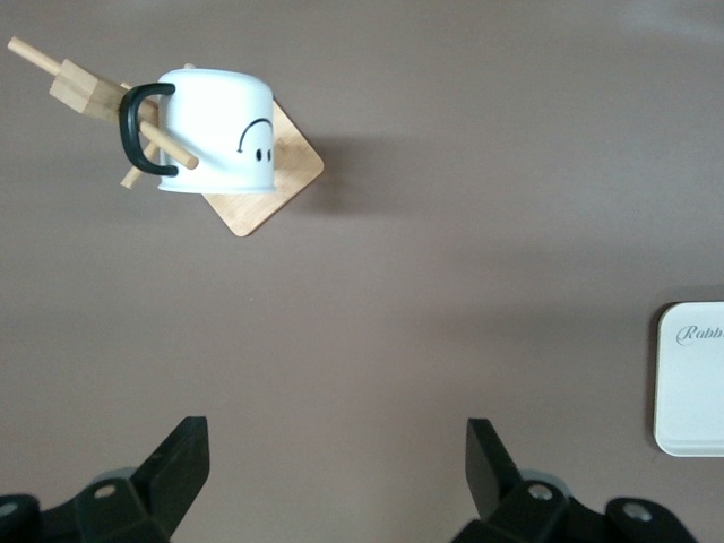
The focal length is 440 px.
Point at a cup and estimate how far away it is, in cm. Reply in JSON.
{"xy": [215, 112], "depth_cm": 30.9}
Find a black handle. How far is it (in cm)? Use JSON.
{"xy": [129, 106], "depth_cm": 29.7}
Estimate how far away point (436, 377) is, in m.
0.63
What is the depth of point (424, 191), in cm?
60.3
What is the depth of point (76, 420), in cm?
68.3
